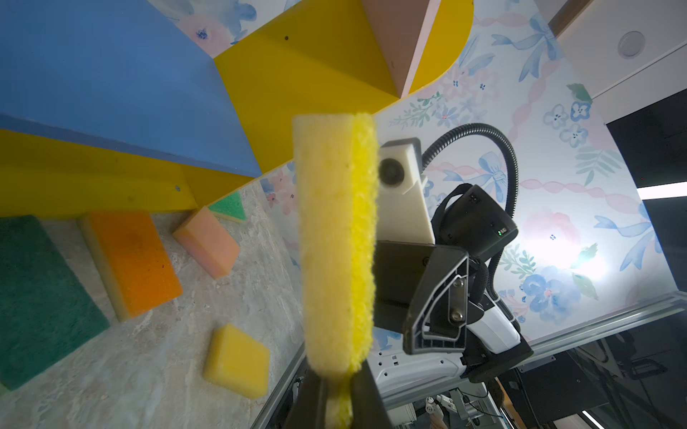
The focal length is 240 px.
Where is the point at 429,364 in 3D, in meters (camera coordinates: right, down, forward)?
(0.170, 0.250, 0.445)

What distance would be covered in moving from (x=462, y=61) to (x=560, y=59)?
253mm

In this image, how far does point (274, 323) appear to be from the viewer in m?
0.528

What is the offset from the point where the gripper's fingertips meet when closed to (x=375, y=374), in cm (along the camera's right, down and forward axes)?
(7.0, 21.3, 34.6)

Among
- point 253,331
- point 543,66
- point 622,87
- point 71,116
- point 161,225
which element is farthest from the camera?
point 622,87

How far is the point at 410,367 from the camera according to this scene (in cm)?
44.6

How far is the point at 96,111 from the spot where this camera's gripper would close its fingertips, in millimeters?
224

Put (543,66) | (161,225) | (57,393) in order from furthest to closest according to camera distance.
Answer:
(543,66) → (161,225) → (57,393)

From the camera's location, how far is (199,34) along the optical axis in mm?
569

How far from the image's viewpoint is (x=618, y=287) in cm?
64.8

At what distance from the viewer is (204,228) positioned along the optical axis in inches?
15.63

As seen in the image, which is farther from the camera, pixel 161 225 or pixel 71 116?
pixel 161 225

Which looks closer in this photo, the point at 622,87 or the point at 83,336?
the point at 83,336

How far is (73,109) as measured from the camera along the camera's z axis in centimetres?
15.5

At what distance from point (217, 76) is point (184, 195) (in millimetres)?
192

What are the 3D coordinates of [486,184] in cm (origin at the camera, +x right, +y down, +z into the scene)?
(43.4, -9.8, 69.8)

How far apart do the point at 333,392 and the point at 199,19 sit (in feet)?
2.403

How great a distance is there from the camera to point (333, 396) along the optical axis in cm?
7.3

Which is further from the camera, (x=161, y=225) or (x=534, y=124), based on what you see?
(x=534, y=124)

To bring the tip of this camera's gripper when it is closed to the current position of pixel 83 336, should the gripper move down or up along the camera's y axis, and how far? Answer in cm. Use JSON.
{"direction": "down", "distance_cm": 4.5}

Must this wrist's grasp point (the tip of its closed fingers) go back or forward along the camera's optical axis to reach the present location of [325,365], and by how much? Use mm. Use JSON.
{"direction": "back", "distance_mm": 20}

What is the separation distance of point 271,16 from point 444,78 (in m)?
0.515

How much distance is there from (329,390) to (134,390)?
0.964 ft

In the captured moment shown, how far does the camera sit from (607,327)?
2.106 feet

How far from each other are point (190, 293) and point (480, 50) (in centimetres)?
92.8

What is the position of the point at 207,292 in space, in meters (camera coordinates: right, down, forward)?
(-0.209, 0.108, 0.386)

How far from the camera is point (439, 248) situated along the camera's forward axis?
0.574 feet
